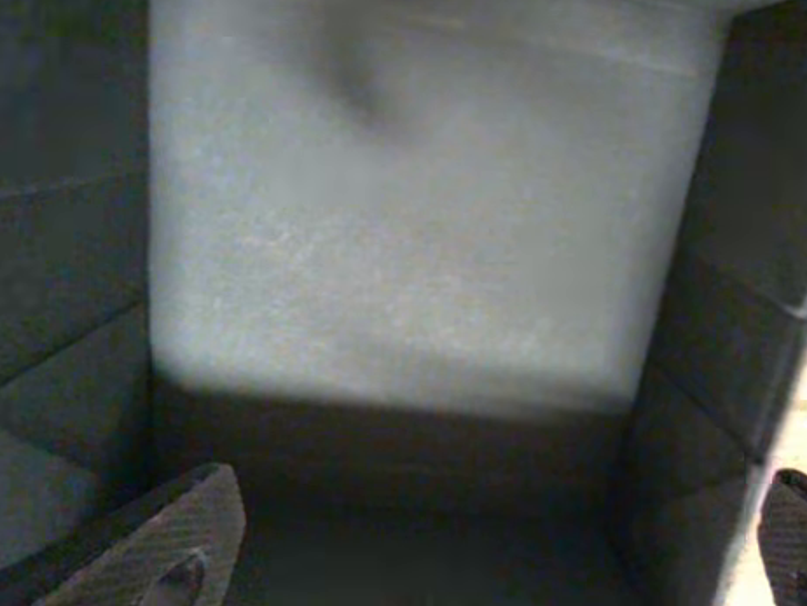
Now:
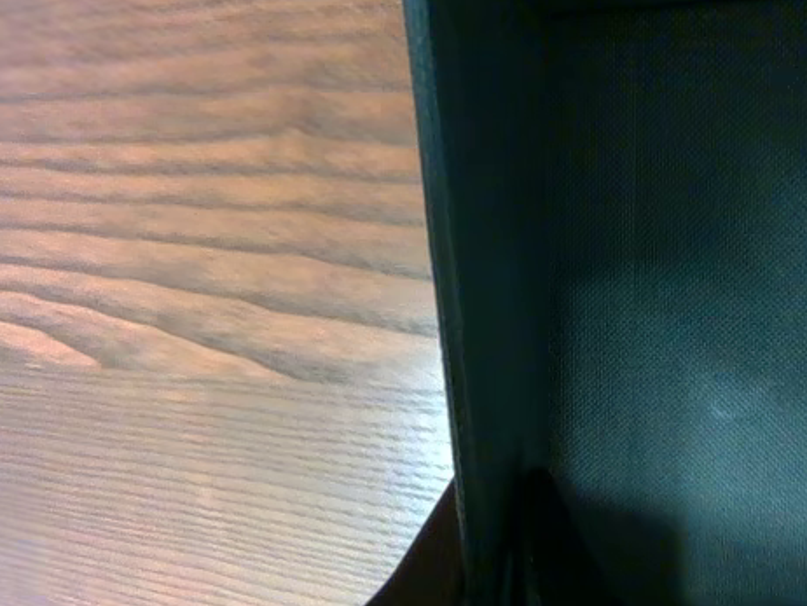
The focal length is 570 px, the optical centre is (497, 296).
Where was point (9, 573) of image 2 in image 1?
out of view
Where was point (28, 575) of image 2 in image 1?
out of view
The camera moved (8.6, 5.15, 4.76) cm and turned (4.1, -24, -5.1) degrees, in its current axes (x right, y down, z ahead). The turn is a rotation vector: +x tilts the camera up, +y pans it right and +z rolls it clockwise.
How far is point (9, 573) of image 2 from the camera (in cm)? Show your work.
In image 1: out of view, so can't triangulate
Depth ~ 23.5 cm
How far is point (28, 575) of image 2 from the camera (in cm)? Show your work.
In image 1: out of view, so can't triangulate
Depth ~ 23.1 cm
